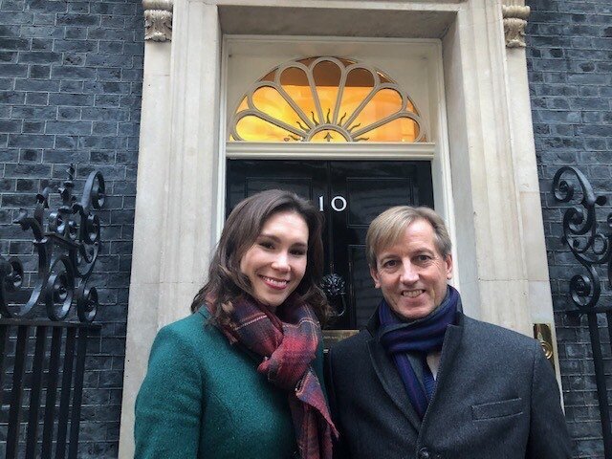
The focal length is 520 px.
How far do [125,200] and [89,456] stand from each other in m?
1.81

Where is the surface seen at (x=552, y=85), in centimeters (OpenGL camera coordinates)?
(209, 122, -441)

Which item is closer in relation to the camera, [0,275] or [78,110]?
[0,275]

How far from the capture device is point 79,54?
422 centimetres

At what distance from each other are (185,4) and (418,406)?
3487 millimetres

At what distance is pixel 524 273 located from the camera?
12.0ft

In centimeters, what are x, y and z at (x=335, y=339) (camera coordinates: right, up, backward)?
(22, -85, -401)

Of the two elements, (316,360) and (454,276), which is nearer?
(316,360)

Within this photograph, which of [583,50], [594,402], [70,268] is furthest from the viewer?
[583,50]

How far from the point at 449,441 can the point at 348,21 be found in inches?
142

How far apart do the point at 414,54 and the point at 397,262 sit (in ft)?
10.9

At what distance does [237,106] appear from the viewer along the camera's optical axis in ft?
14.7

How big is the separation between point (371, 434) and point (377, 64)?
12.1 feet

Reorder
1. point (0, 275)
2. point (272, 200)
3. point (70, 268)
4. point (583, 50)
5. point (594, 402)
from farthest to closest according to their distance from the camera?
point (583, 50), point (594, 402), point (70, 268), point (0, 275), point (272, 200)

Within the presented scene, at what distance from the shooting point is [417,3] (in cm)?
421

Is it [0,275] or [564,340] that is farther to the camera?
[564,340]

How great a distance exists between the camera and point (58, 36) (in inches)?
167

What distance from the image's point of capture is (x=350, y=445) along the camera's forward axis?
1.85 m

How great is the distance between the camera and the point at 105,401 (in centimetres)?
359

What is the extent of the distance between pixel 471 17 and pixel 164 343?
3.76m

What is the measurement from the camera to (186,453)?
4.75ft

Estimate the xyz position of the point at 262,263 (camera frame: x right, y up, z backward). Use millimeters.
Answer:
(-146, -114, -1746)

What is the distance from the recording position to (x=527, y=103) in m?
4.17
